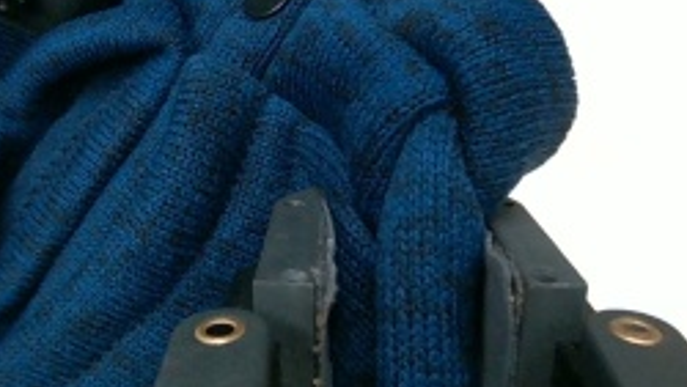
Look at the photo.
Can you see whether the spot at pixel (427, 237) or the spot at pixel (660, 75) is farther from the camera? Answer in a sentence. -> When the spot at pixel (427, 237) and the spot at pixel (660, 75) are compared by camera distance, the farther is the spot at pixel (660, 75).
What's the depth to the spot at pixel (509, 256) in cm? Answer in a sentence. -> The estimated depth of the spot at pixel (509, 256) from the camera is 7.7 cm.
Which is farther away in this picture, the spot at pixel (572, 245) or the spot at pixel (545, 67)? Answer in a sentence. -> Depth comparison of the spot at pixel (572, 245) and the spot at pixel (545, 67): the farther is the spot at pixel (572, 245).
What is the depth value of the spot at pixel (232, 182) in cm? Answer in a sentence. -> The range from the camera to the spot at pixel (232, 182) is 10.3 cm.
How far is the spot at pixel (509, 256) located from the spot at pixel (660, 75) in cm? Answer in a sentence. -> The distance of the spot at pixel (509, 256) from the spot at pixel (660, 75) is about 13.4 cm.
is the spot at pixel (215, 215) further away than 5 cm from cam
Reply YES or NO. -> YES.
